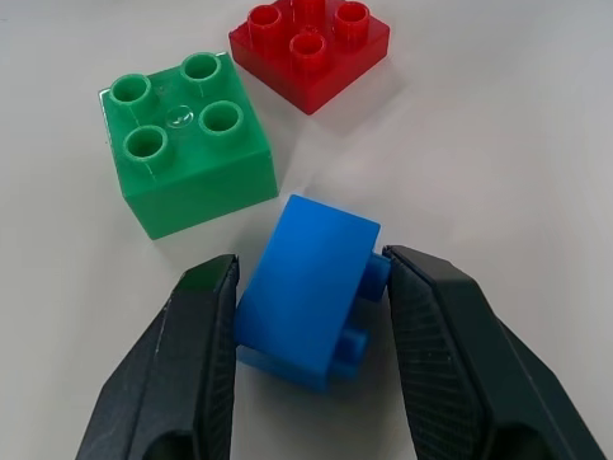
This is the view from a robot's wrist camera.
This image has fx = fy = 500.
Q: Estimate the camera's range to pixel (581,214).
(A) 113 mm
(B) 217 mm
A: A
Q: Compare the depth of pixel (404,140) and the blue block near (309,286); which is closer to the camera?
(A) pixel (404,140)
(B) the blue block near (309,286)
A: B
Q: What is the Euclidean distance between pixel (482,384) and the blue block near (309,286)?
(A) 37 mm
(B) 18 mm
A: A
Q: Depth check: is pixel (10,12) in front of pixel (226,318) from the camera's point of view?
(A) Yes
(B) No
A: B
